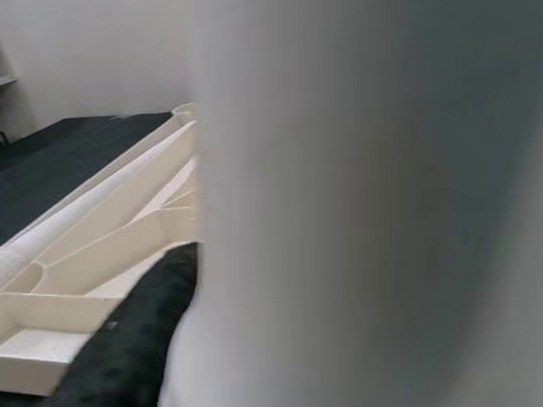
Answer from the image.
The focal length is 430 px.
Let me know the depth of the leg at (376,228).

The image puts the leg at (376,228) at a depth of 0.059 meters.

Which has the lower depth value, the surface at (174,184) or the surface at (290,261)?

Of the surface at (174,184) and the surface at (290,261), the one in front from the camera's view is the surface at (290,261).

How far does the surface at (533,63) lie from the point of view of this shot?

The depth at the surface at (533,63) is 0.062 meters.

